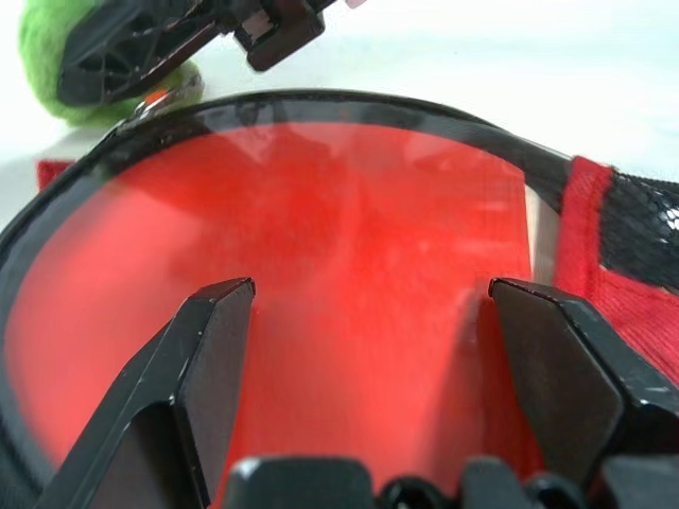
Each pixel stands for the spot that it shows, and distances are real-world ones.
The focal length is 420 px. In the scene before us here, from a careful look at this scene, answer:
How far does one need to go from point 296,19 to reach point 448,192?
0.074 meters

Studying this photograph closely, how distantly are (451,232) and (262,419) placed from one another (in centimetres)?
7.3

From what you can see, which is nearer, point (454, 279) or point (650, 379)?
point (650, 379)

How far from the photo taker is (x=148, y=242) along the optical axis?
0.130 metres

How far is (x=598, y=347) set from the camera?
0.065 m

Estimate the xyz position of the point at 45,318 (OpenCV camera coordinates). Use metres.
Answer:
(-0.079, 0.016, 0.110)

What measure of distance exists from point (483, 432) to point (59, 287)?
0.117 metres

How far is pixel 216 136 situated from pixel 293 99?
0.036 meters

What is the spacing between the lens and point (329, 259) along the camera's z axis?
0.398 feet

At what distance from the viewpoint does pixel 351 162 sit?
14.9cm

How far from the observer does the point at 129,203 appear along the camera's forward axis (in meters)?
0.140

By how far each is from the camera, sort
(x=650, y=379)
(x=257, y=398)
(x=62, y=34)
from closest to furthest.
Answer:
(x=650, y=379)
(x=257, y=398)
(x=62, y=34)

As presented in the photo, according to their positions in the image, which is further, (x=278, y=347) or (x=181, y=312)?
(x=278, y=347)

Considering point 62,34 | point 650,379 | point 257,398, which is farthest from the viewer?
point 62,34

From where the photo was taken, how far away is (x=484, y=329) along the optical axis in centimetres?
10.4

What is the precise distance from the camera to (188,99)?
19.6cm

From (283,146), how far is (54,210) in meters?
0.080

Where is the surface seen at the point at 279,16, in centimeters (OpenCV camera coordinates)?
(-1.9, -7.6, 13.1)

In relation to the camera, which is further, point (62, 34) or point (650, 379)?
point (62, 34)

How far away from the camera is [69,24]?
133mm

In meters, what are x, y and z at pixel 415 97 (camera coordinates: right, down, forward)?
(0.036, -0.079, 0.205)

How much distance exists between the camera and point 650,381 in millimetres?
60

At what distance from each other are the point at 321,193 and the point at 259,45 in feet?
0.180
